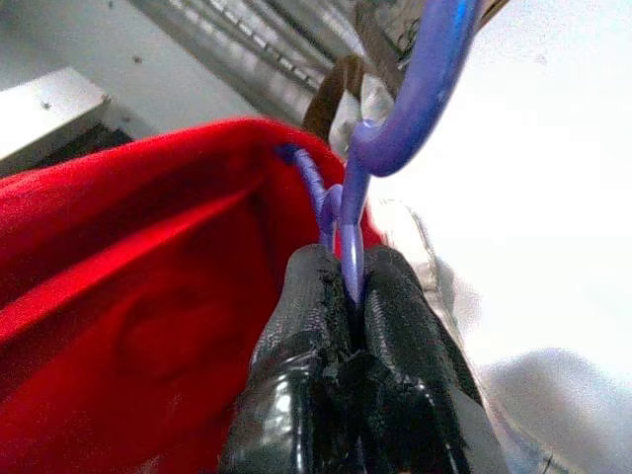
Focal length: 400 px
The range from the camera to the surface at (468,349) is 259 millimeters.
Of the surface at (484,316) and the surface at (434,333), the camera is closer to the surface at (434,333).
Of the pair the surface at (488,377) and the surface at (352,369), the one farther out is the surface at (488,377).
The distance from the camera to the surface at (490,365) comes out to 237 millimeters.
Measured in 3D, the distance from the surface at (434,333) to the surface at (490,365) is 201 millimeters.
